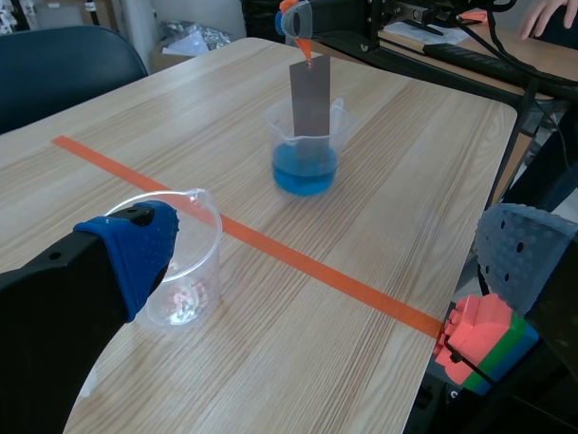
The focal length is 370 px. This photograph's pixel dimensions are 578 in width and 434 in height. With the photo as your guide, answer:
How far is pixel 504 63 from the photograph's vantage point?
0.74 metres

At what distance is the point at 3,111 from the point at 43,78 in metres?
0.08

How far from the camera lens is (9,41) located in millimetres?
555

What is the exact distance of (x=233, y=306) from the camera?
1.063 ft

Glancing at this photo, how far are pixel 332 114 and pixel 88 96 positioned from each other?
1.470ft

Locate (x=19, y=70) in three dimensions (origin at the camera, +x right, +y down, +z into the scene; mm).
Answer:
(-407, -221, 565)

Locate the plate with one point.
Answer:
(309, 95)

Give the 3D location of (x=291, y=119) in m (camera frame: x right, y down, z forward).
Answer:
(0.003, -0.110, 0.421)

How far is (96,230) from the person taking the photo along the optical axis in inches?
3.38

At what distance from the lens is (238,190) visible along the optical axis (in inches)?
17.61

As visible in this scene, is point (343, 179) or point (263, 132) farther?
point (263, 132)

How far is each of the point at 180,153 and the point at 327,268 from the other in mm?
265

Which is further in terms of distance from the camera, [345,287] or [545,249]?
[345,287]

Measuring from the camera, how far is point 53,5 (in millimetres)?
1412

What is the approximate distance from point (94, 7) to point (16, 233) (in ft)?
4.67

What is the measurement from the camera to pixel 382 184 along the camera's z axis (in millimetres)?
472

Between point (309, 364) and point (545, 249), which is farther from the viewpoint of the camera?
point (309, 364)

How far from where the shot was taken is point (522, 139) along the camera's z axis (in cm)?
69.0

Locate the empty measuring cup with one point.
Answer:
[179,265]
